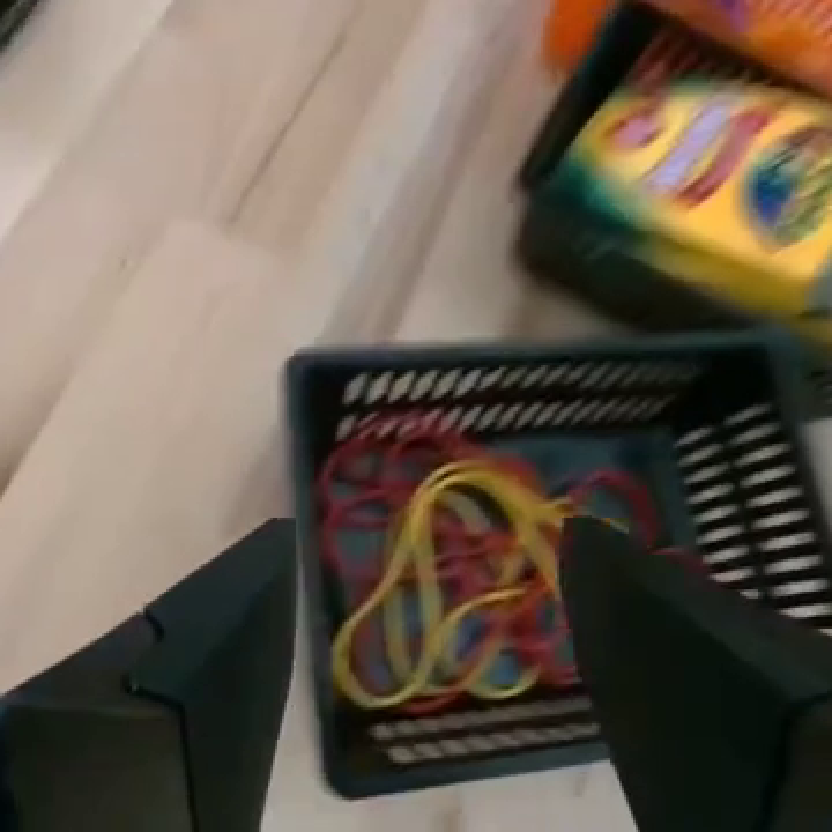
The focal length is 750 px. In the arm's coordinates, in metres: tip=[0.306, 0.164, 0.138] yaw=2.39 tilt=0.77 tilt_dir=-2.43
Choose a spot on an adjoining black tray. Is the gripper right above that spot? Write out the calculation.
Adjoining black tray: at (652, 49)
Going straight down, the gripper lands at: (346, 647)
Error right in the picture ~ 0.112 m
Error up in the picture ~ 0.216 m
Picture right, in the arm's axes = (cos(yaw), sin(yaw)) = (cos(2.39), sin(2.39)) = (-0.731, 0.683)
Picture up, in the arm's axes = (-sin(yaw), cos(yaw)) = (-0.683, -0.731)
Move = error right * picture right + error up * picture up = 0.112 * (-0.731, 0.683) + 0.216 * (-0.683, -0.731) = (-0.229, -0.081) m
Goal = tip + move = (0.306, 0.164) + (-0.229, -0.081) = (0.077, 0.083) m
Length of the move = sqrt((-0.229)**2 + (-0.081)**2) = 0.243 m
Lined up (within 0.02 m)? 0.243 >= 0.02, so no
